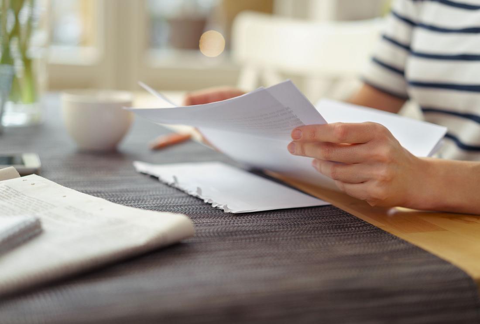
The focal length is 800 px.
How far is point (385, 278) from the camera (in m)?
0.63
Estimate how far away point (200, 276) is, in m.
0.62
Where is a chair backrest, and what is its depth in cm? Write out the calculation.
Position in the image: (300, 46)
Edge pixels: (233, 47), (374, 46)
Apparent span = sqrt((374 - 233)**2 + (47 - 46)**2) = 141 px
True span ~ 35.8 cm
Depth = focal length * true span / apparent span = 800 * 35.8 / 141 = 203.1 cm
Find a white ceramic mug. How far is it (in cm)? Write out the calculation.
Position in the image: (97, 118)
Edge pixels: (62, 111), (130, 124)
Apparent span = sqrt((130 - 62)**2 + (124 - 111)**2) = 69 px
True span ~ 9.0 cm
Depth = focal length * true span / apparent span = 800 * 9.0 / 69 = 104.3 cm
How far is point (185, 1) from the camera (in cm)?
270.1
